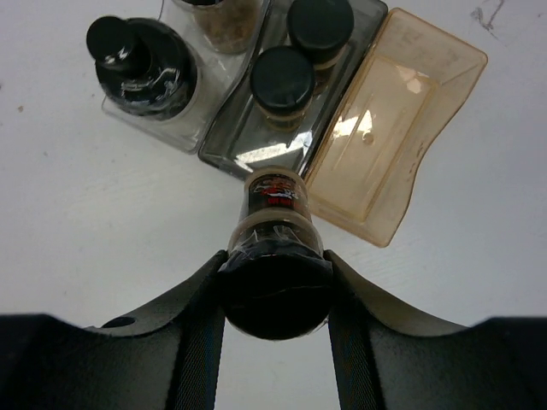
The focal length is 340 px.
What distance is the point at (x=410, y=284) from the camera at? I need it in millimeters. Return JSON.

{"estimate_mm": 324}

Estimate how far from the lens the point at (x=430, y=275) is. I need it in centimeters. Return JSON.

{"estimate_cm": 32.3}

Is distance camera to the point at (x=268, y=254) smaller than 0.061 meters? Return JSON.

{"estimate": false}

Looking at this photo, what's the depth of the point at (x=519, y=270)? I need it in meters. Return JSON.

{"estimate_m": 0.321}

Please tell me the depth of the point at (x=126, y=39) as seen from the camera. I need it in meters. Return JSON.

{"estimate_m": 0.165}

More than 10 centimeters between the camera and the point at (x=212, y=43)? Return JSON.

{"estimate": true}

